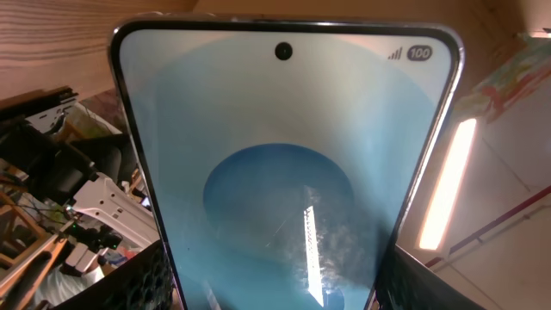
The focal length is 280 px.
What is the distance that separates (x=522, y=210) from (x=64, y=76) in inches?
107.92

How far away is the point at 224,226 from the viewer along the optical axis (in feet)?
0.253

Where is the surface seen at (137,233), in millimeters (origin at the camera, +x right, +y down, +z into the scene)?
(-226, 127, 452)

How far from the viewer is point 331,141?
63mm

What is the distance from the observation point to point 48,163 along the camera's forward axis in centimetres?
43.6

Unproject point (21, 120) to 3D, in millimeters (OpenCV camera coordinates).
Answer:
(-400, -57, 435)

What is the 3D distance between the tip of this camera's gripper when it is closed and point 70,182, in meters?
0.465

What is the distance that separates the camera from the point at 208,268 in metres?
0.085

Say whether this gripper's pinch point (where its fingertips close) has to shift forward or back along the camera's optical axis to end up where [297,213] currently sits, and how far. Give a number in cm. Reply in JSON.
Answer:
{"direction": "back", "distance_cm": 2.1}

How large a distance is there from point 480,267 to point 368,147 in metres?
2.725

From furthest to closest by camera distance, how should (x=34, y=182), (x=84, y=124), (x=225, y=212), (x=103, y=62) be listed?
1. (x=84, y=124)
2. (x=103, y=62)
3. (x=34, y=182)
4. (x=225, y=212)

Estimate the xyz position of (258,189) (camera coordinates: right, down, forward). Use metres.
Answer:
(-0.004, 0.008, 0.071)

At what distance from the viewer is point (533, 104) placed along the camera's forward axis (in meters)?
2.148

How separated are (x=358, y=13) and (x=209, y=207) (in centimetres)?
83.9

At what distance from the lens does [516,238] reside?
6.672ft

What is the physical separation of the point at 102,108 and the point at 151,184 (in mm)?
2295

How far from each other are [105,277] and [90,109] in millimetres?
2229

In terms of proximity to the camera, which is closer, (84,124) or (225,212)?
(225,212)

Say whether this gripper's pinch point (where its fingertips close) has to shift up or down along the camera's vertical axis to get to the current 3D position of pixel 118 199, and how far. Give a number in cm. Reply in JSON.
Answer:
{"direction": "down", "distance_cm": 3.7}

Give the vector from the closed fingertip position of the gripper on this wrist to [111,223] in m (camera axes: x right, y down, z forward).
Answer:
(-0.262, 0.074, 0.347)

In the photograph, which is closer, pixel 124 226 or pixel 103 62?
pixel 124 226

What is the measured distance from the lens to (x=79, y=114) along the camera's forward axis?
1.778 meters

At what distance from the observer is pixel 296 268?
8.4 centimetres

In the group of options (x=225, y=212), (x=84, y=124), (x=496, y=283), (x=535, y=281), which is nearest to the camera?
(x=225, y=212)

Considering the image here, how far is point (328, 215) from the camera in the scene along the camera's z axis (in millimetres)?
74

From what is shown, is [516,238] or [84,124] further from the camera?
[516,238]

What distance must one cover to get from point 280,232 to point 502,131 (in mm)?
2831
